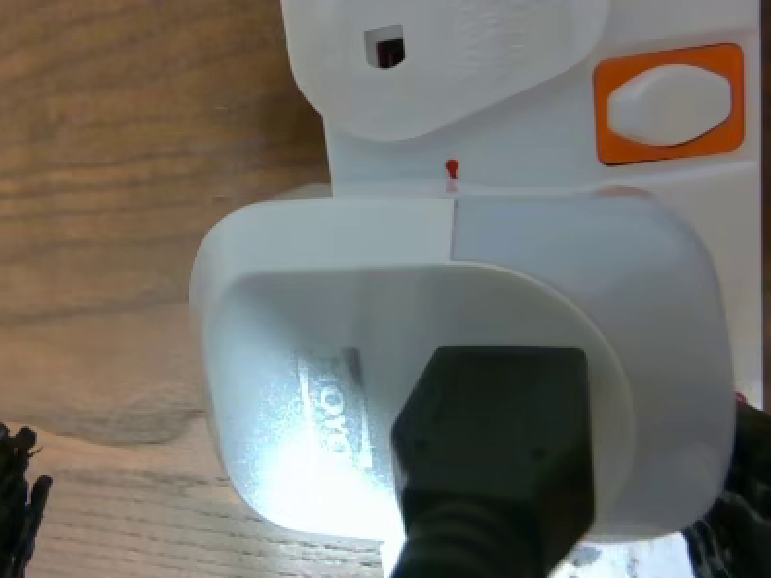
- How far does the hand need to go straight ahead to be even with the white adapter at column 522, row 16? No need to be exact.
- 2 centimetres
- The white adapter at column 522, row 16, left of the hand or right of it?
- right
